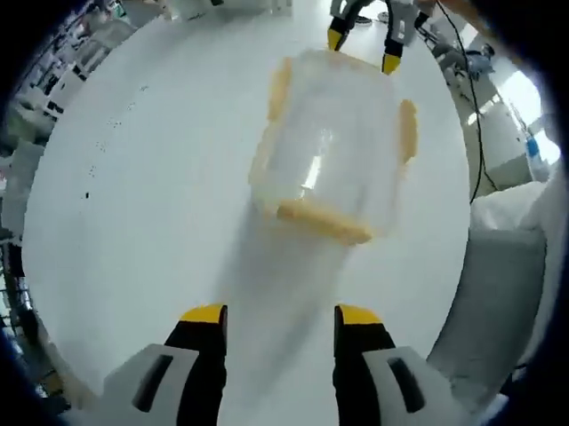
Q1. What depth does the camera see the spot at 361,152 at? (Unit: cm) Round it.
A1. It's roughly 19 cm from the lens.

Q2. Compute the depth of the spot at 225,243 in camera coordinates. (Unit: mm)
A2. The depth is 176 mm.

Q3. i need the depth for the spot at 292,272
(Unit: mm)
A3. Maybe 174 mm.

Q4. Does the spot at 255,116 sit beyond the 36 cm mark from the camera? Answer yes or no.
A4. No

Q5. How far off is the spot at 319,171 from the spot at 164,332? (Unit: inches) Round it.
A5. Just about 10 in.

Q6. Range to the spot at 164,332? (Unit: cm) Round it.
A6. The spot at 164,332 sits about 16 cm away.

